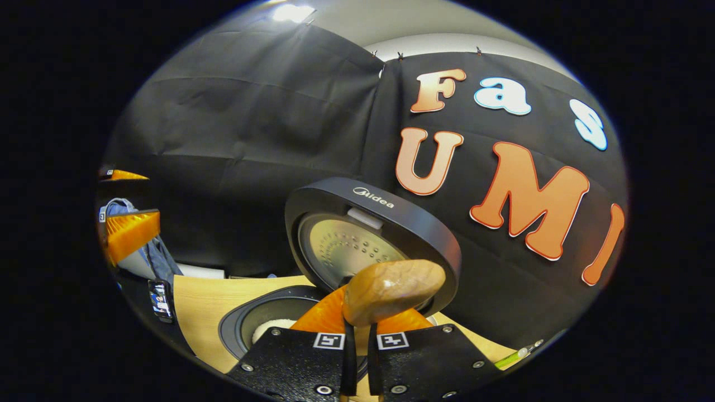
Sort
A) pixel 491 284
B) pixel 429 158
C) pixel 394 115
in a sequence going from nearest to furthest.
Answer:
pixel 491 284 < pixel 429 158 < pixel 394 115

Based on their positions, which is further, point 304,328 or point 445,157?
point 445,157

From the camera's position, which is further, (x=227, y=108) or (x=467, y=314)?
(x=227, y=108)

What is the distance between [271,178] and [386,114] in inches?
26.05

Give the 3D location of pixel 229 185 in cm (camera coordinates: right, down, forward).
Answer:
(-57.2, -9.8, 63.6)

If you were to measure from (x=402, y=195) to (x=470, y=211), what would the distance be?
286 millimetres

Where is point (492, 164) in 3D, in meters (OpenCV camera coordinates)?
(0.426, -0.147, 0.441)

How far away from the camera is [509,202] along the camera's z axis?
1.290 feet

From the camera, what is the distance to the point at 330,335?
64 millimetres

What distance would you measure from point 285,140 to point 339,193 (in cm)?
77.0

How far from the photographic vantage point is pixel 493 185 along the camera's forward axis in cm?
43.9

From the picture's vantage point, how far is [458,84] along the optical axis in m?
0.492

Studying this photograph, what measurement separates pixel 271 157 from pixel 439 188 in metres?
0.723

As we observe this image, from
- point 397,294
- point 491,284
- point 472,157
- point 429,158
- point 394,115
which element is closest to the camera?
point 397,294

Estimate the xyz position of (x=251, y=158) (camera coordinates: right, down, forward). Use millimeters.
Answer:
(-483, -236, 674)

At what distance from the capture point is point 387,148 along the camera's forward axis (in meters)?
0.774

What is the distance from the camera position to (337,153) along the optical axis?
2.885 feet

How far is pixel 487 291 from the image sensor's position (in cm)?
39.5

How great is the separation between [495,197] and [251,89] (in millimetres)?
1067

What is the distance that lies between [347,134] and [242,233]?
2.598ft

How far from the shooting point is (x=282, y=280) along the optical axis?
0.449 meters

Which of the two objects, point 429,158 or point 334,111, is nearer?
point 429,158

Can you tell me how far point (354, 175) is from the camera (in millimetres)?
938
